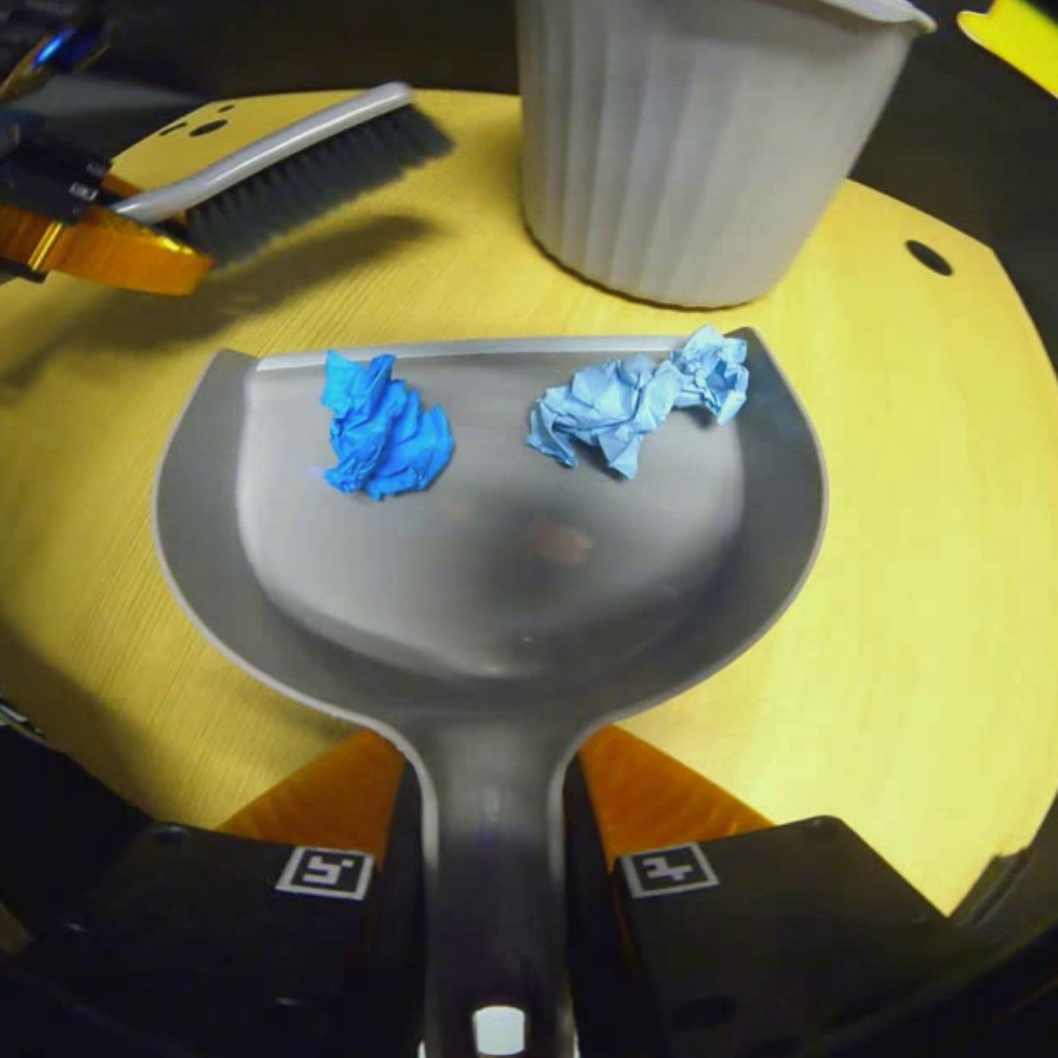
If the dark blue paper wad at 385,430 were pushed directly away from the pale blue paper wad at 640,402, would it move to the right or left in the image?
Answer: left
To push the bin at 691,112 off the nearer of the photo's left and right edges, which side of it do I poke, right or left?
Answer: left
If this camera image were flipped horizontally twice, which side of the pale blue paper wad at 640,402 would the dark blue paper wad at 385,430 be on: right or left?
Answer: left
